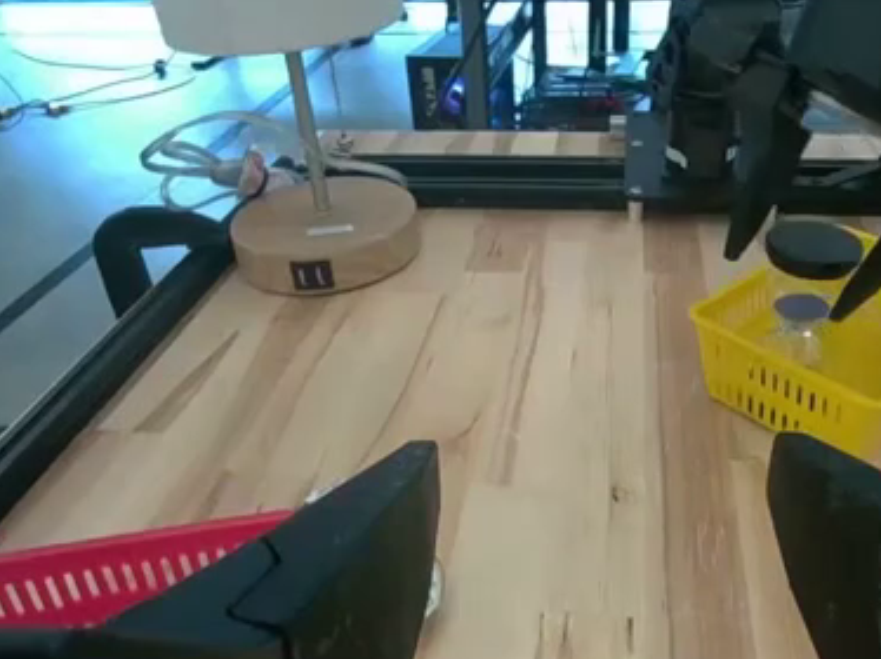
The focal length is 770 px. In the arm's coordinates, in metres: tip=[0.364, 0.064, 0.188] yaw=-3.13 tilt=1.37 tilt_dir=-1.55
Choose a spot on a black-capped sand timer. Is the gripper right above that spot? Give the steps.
Black-capped sand timer: pixel (804, 304)
Going straight down, the gripper lands: below the image
Offset right in the image ≈ 0.116 m
Offset up in the image ≈ 0.253 m
Image right, in the arm's axes = (cos(yaw), sin(yaw)) = (cos(-3.13), sin(-3.13)) = (-1.000, -0.012)
Image up, in the arm's axes = (-sin(yaw), cos(yaw)) = (0.012, -1.000)
Move = offset right * image right + offset up * image up = 0.116 * (-1.000, -0.012) + 0.253 * (0.012, -1.000) = (-0.113, -0.254) m
New position = tip + move = (0.364, 0.064) + (-0.113, -0.254) = (0.251, -0.190) m
Distance to move = sqrt((-0.113)^2 + (-0.254)^2) = 0.278 m
Lined up (within 0.02 m)? 0.278 >= 0.02, so no
